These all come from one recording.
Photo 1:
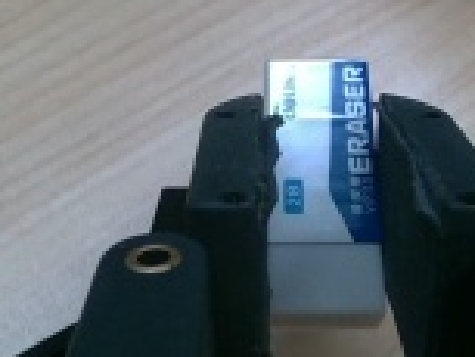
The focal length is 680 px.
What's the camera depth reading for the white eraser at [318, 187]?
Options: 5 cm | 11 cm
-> 11 cm
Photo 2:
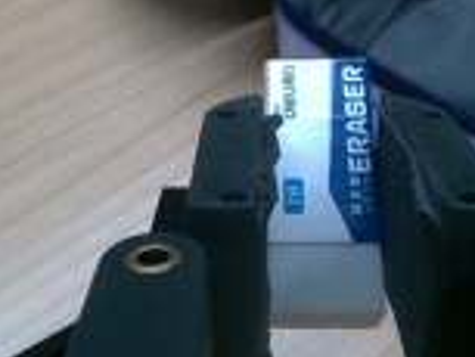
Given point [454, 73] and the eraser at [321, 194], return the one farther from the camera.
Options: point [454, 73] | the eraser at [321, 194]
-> point [454, 73]
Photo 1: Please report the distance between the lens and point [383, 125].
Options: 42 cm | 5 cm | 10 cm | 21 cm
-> 10 cm
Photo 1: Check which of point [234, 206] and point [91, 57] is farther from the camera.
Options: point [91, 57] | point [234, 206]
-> point [91, 57]
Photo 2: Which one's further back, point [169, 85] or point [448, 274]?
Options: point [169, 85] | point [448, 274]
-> point [169, 85]
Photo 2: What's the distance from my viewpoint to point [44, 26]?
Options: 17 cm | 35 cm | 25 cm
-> 25 cm
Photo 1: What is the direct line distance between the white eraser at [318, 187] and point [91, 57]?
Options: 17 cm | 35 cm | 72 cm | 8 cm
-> 8 cm
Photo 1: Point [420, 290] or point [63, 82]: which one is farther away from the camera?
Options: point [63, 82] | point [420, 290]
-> point [63, 82]
